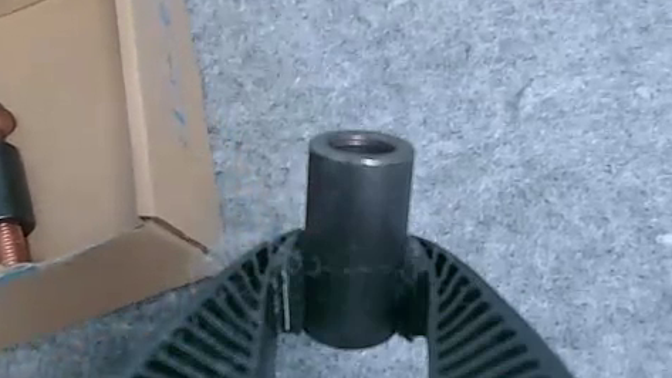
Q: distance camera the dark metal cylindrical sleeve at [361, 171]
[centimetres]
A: 11.2
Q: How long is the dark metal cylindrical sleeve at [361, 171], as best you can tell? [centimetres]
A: 4.0
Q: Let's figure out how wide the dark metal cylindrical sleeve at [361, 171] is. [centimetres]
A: 2.0
